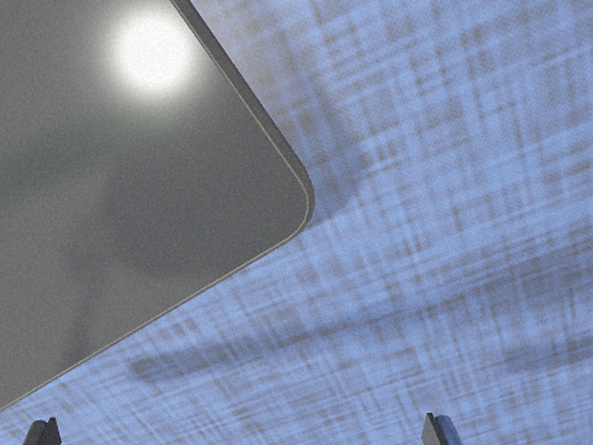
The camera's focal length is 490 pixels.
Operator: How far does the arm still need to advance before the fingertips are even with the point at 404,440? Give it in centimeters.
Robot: Approx. 1.6 centimeters.
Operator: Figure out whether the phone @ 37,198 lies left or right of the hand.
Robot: Left for the phone @ 37,198.
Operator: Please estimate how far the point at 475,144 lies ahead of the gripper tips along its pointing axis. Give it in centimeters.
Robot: Looks like 1.3 centimeters.
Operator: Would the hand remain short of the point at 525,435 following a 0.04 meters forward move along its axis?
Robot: no
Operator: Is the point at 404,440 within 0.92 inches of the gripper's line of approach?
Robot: no
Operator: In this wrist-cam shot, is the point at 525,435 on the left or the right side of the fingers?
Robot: Right.
